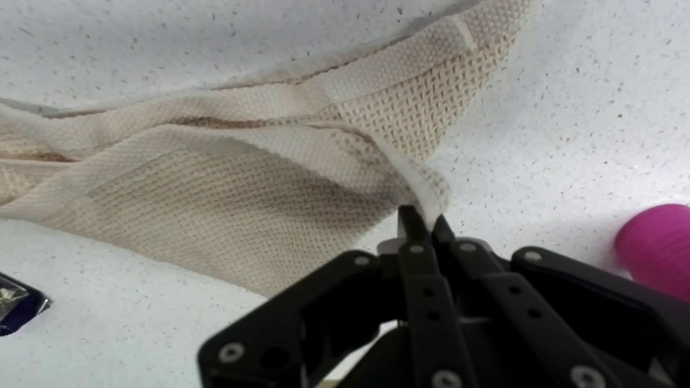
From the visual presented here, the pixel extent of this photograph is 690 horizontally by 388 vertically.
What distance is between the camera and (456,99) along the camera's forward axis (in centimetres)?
20.6

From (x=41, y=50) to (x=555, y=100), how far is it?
28.0cm

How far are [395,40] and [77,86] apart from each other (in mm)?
175

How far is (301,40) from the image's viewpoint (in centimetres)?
20.3

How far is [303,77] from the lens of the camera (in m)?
0.214

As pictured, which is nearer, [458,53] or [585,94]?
[458,53]

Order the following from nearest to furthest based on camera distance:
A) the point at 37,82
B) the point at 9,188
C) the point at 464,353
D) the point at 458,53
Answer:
1. the point at 464,353
2. the point at 458,53
3. the point at 37,82
4. the point at 9,188

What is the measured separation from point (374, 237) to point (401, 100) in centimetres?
10.4

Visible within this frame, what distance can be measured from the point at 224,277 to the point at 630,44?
0.278 m

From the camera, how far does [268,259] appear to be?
260mm

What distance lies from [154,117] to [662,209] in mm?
330

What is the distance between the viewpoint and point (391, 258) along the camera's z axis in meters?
0.126

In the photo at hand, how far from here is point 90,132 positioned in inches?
8.70

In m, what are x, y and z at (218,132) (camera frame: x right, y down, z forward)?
(-0.071, -0.031, 0.216)

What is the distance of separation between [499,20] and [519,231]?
5.93 inches

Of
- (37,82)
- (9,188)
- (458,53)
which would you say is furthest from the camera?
(9,188)

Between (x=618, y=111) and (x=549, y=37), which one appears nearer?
(x=549, y=37)

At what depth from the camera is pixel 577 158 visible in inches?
9.74

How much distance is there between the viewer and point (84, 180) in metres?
0.232

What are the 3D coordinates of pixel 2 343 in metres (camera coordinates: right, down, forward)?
(-0.306, 0.136, 0.348)

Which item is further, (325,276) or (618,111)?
(618,111)

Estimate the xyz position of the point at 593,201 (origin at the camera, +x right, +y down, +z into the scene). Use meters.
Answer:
(0.166, 0.008, 0.266)

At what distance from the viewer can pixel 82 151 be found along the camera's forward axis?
227mm
